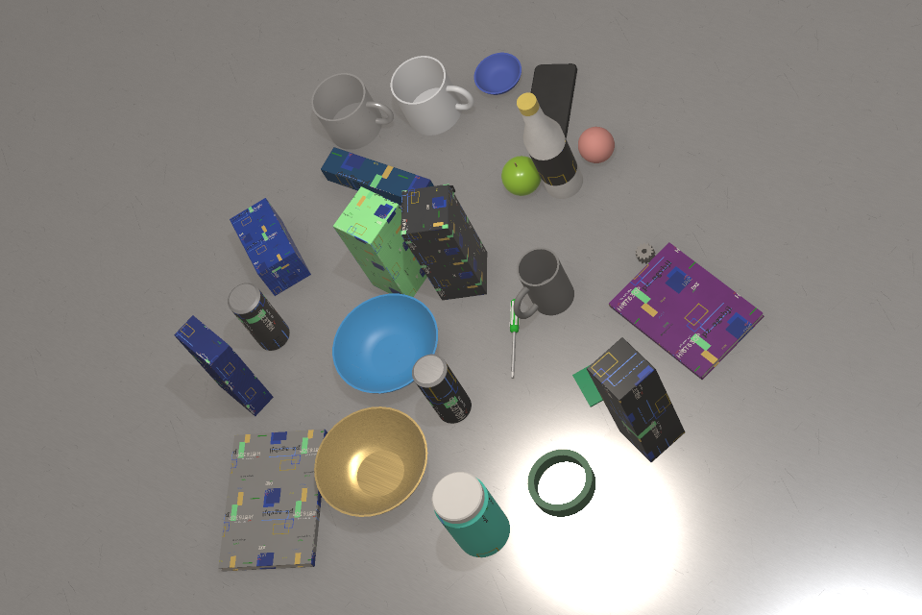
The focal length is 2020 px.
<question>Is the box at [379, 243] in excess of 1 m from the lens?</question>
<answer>Yes.</answer>
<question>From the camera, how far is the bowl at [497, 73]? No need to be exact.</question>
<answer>3.3 m.</answer>
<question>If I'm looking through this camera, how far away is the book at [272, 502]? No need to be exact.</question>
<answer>3.0 m.</answer>
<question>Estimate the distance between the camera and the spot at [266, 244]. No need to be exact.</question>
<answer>3.2 m.</answer>
